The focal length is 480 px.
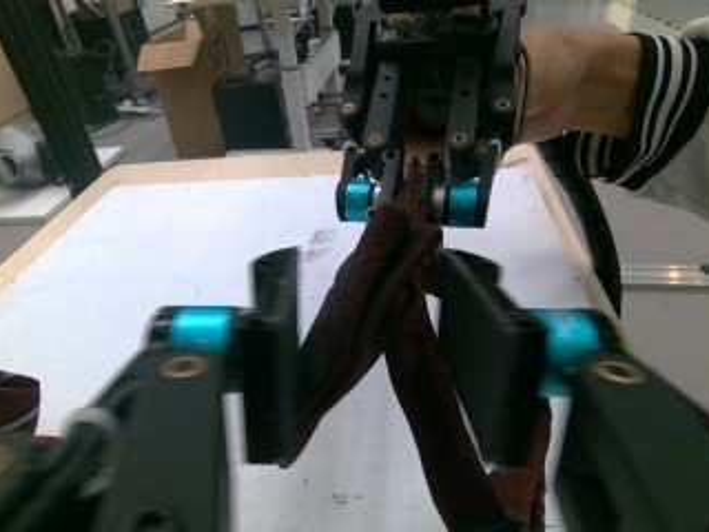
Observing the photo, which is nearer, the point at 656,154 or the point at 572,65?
the point at 572,65

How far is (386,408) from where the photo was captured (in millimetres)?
296

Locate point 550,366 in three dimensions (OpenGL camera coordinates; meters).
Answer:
(0.032, -0.016, -0.080)

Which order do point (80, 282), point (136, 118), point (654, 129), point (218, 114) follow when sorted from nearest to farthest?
1. point (654, 129)
2. point (80, 282)
3. point (218, 114)
4. point (136, 118)

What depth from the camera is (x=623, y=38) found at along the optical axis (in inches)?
10.92

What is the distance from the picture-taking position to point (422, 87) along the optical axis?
0.694 ft

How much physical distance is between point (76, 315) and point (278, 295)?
377 millimetres

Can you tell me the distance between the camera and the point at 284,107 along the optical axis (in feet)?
6.82

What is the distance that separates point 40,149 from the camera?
2038 millimetres

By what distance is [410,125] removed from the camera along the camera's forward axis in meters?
0.22

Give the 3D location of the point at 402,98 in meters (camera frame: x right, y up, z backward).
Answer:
(0.020, 0.071, -0.206)

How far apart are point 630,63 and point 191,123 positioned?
7.020 ft

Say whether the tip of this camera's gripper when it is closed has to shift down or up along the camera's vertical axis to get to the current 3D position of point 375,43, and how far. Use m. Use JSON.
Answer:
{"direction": "up", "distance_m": 0.105}

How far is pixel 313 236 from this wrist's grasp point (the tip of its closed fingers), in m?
0.35

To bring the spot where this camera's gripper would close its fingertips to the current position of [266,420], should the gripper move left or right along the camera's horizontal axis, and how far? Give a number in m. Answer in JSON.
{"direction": "left", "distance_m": 0.017}

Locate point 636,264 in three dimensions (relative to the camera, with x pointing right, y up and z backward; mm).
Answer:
(858, 3, -1517)

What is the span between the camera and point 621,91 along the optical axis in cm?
28.3

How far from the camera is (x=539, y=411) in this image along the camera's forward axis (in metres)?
0.08

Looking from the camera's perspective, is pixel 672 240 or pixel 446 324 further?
pixel 672 240

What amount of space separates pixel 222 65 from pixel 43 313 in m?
2.12

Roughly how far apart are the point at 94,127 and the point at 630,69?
3247 millimetres

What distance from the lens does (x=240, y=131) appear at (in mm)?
2160

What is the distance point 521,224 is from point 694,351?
1067 millimetres

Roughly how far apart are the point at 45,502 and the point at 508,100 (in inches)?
7.23

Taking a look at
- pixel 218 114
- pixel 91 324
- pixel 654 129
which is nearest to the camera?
pixel 654 129

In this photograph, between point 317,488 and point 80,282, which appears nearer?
point 317,488

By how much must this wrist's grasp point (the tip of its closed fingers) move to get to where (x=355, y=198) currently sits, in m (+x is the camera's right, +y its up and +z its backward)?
(-0.002, 0.034, -0.074)
